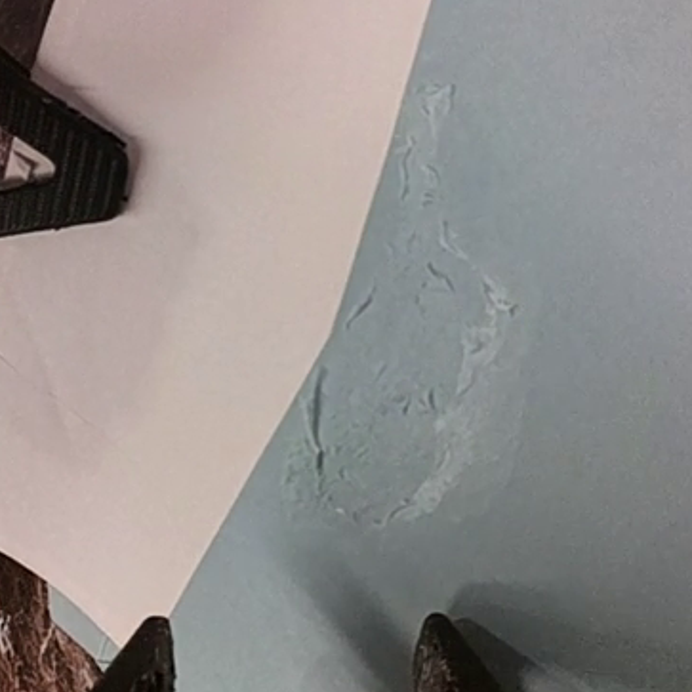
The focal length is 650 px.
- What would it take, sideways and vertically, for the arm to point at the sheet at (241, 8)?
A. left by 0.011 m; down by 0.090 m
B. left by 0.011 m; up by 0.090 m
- B
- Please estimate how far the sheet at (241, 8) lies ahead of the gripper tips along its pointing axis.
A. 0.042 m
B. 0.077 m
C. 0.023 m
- B
